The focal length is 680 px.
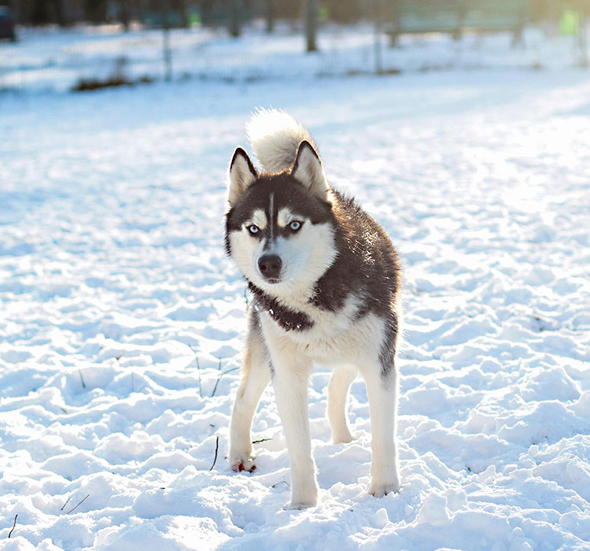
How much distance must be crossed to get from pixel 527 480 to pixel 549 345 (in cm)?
150

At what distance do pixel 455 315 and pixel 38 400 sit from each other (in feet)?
8.87

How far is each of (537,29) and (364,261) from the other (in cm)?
3610

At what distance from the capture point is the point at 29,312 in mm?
5047

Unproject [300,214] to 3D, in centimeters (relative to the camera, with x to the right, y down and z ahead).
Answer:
(2, -25, 276)

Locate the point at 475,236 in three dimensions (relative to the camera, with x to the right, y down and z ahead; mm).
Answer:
(1649, -356, 6215)

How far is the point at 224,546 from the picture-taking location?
2496 millimetres

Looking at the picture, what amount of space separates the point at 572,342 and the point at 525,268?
137 cm

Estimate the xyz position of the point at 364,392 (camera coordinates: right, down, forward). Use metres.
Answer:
(0.40, 0.67, 3.88)

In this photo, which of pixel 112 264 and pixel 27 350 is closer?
pixel 27 350

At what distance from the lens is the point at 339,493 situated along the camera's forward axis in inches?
113

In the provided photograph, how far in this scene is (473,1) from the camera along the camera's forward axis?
2769 cm

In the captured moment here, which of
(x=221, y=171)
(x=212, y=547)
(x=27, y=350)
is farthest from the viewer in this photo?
(x=221, y=171)

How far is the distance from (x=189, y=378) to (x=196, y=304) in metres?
1.15

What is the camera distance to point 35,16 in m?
41.2

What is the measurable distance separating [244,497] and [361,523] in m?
0.57

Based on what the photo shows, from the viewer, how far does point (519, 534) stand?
2.40m

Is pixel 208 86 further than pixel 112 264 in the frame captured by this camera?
Yes

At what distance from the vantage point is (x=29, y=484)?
2996 mm

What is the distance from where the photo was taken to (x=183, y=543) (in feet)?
8.20

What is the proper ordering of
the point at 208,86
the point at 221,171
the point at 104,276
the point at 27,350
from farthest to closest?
the point at 208,86, the point at 221,171, the point at 104,276, the point at 27,350

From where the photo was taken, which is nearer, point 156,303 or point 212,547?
point 212,547

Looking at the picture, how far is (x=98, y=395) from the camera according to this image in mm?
3891
